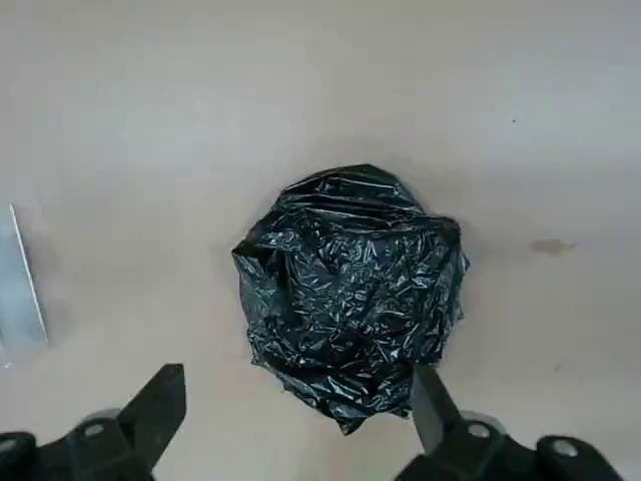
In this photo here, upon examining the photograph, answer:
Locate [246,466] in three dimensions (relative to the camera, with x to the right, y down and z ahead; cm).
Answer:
(-13.5, 39.4, 69.0)

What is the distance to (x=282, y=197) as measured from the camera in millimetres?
546

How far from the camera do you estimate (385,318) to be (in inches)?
23.69

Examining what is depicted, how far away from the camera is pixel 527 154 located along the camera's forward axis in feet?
1.805

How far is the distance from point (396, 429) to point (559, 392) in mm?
275

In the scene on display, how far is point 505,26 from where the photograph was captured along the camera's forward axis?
51.4 centimetres

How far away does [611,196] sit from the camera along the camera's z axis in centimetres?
55.9

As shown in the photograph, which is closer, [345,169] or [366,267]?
[345,169]

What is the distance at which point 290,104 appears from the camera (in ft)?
1.794

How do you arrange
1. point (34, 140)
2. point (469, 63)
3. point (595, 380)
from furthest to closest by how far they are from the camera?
point (595, 380)
point (34, 140)
point (469, 63)

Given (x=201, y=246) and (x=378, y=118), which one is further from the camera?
(x=201, y=246)

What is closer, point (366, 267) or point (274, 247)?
point (274, 247)

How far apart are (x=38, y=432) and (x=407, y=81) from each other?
0.852m

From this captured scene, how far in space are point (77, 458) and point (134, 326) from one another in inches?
24.03

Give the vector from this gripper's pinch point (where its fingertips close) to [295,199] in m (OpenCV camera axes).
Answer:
(-0.028, -0.114, 0.383)

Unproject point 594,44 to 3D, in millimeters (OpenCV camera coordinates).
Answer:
(364, -269, 515)

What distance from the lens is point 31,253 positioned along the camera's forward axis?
612 millimetres

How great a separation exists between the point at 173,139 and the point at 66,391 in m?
0.477

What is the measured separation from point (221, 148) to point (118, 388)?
44.7 centimetres

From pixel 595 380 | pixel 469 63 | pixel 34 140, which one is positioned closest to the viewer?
pixel 469 63

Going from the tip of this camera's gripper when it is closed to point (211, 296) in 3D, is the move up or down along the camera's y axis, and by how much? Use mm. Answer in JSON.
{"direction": "down", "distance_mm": 29}

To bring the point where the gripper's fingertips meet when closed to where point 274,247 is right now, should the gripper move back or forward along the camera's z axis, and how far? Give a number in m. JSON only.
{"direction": "forward", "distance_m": 0.384}

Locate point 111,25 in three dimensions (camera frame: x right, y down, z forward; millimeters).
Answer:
(-291, -305, 533)

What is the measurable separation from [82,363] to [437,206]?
63.6cm

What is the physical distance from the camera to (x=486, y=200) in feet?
1.860

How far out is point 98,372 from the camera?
657mm

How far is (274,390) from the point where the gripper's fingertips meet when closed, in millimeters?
537
